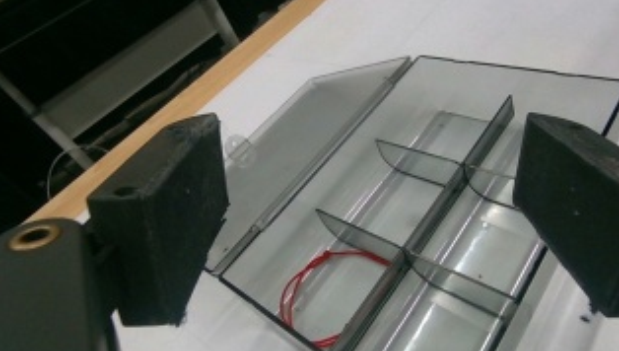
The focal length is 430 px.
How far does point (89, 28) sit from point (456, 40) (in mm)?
1534

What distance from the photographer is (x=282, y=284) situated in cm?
23.8

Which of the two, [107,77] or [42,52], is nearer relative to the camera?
[42,52]

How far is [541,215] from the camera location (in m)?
0.10

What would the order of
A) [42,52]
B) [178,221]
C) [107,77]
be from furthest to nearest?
[107,77] → [42,52] → [178,221]

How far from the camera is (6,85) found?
1391 millimetres

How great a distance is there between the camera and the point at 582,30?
29.6 cm

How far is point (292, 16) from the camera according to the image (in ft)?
1.80

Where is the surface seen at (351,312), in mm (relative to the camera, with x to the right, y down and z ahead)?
(22, 69, 215)

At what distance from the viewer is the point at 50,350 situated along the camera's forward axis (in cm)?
5.2

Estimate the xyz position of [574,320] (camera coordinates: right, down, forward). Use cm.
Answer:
(11.3, 6.2, 17.2)

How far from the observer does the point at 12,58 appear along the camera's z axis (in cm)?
140.7

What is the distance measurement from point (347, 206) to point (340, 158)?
32mm

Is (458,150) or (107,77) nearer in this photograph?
(458,150)

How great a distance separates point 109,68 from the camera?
1.61 metres

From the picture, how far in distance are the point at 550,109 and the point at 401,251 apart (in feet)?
0.40

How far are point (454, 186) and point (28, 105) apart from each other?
157.4 cm

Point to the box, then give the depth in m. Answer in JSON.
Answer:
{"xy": [562, 83], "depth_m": 0.211}
